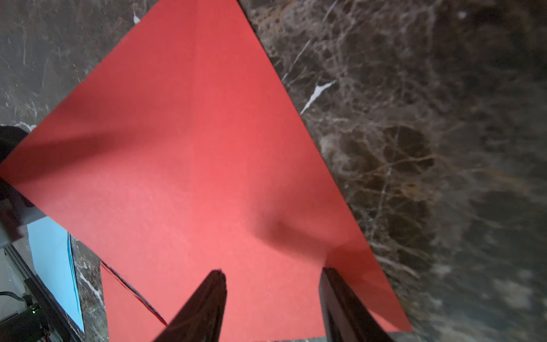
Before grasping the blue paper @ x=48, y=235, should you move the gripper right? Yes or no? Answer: No.
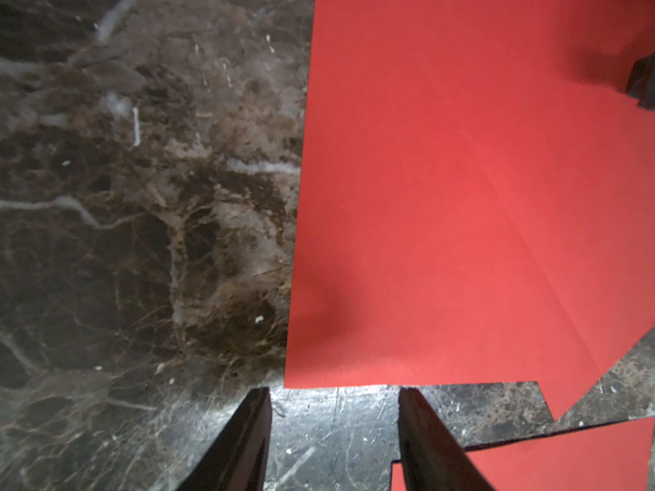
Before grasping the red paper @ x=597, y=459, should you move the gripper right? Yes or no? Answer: Yes.
